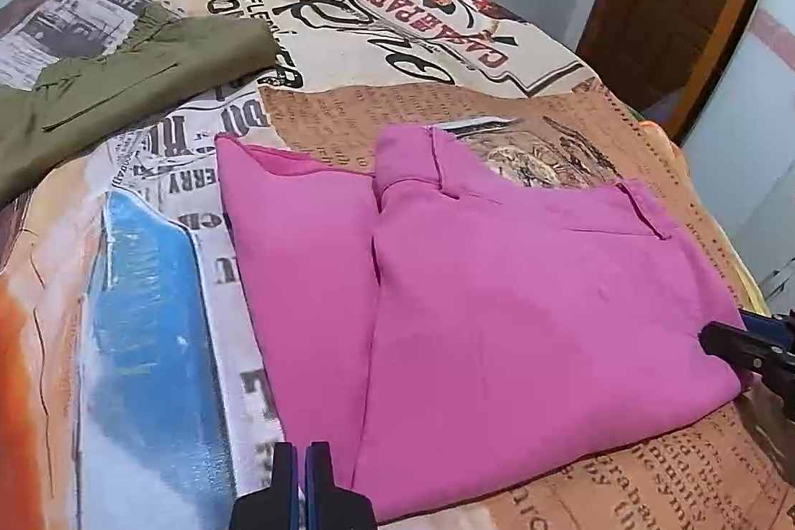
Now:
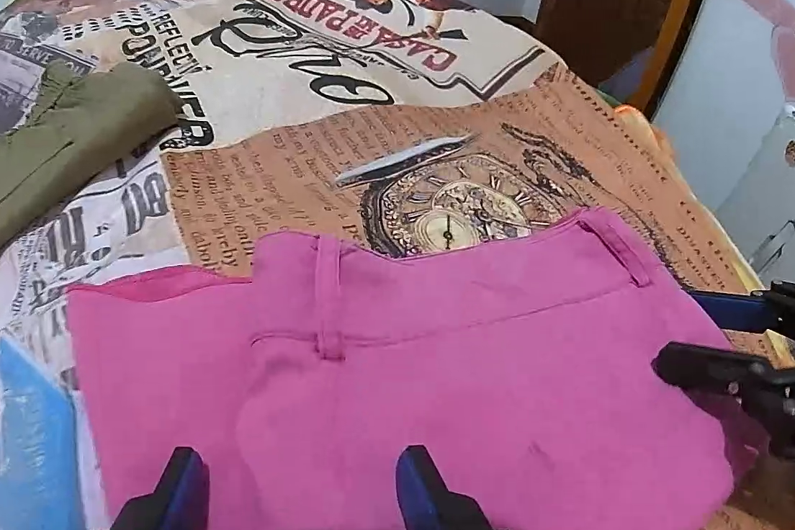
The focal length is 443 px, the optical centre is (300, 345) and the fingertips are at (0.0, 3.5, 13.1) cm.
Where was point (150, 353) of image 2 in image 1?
[281, 196]
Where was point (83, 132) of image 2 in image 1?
[187, 58]
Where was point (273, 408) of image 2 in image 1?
[408, 222]
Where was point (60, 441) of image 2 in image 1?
[177, 265]
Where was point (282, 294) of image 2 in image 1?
[411, 157]
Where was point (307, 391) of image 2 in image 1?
[434, 213]
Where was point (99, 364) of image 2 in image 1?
[235, 197]
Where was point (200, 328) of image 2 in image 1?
[323, 186]
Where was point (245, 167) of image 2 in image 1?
[330, 110]
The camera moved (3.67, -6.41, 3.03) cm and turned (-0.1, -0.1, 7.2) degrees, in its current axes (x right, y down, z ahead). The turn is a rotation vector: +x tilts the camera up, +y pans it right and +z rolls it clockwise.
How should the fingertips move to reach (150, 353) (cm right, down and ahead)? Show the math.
In image 1: (281, 196)
Lens distortion: small
Without the rotation = (281, 196) rotated by (0.1, 0.1, -7.2) degrees = (263, 199)
Parallax in y = 199 − 353 = -154 px
Pixels from centre = 199 − 345 = -146 px
Depth = (focal length × move down − pixels from centre × move ahead) ÷ parallax = (443 × (-6.41) − (-146) × 3.03) ÷ (-154) = (-2839.63 − (-442.38)) ÷ (-154) = -2397.25 ÷ (-154) = 15.6 cm
Right of the camera ≈ -5.5 cm
Down from the camera ≈ 0.3 cm
From the fingertips = (right, down, depth) − fingertips = (-5.5, 0.3, 15.6) − (0.0, 3.5, 13.1) = (-5.5, -3.2, 2.5) cm
Would closing now pinch that exact spot? no
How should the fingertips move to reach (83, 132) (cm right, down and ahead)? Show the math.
In image 1: (187, 58)
Lens distortion: too large to triangulate
Estimated depth ≈ 25.2 cm
Right of the camera ≈ -14.9 cm
Down from the camera ≈ -14.7 cm
From the fingertips = (right, down, depth) − fingertips = (-14.9, -14.7, 25.2) − (0.0, 3.5, 13.1) = (-14.9, -18.2, 12.1) cm
Would closing now pinch that exact spot? no
